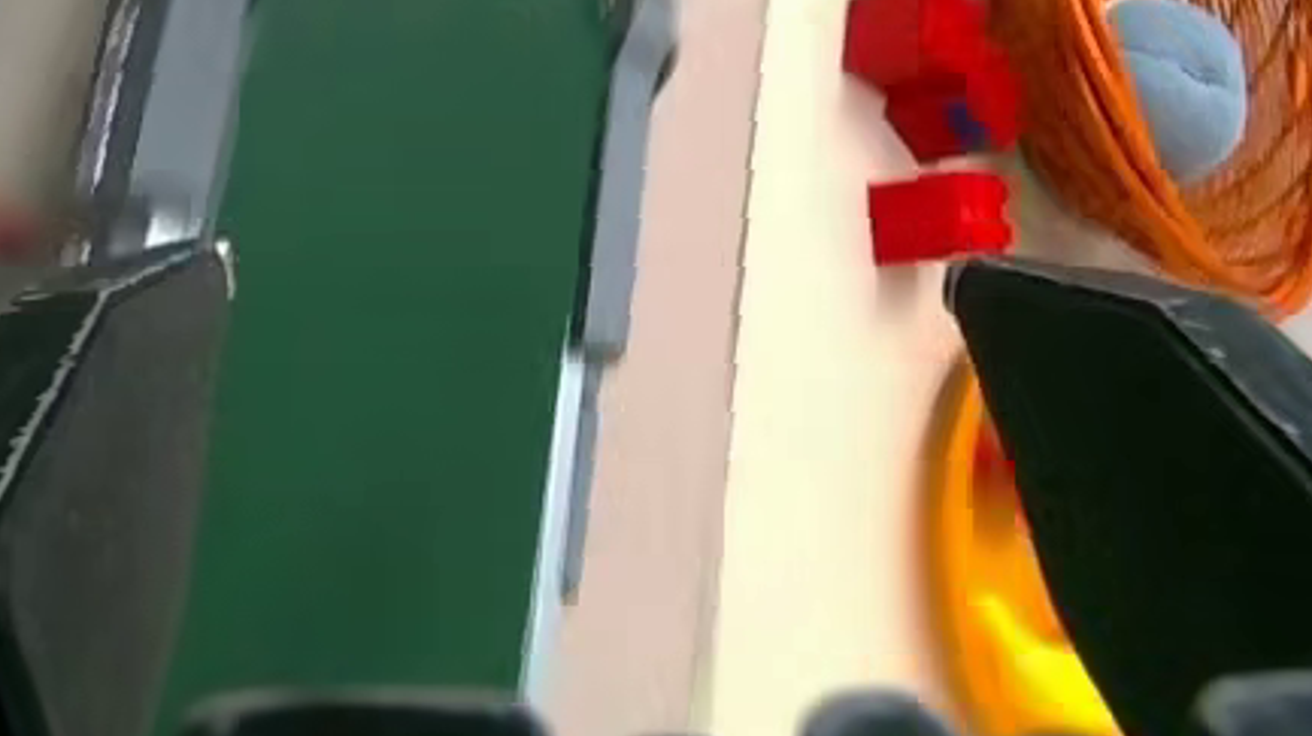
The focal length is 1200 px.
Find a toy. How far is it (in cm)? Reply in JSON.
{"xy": [943, 216], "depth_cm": 40.8}
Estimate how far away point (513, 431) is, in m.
0.231
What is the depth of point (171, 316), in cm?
8.5
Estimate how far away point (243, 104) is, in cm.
19.9
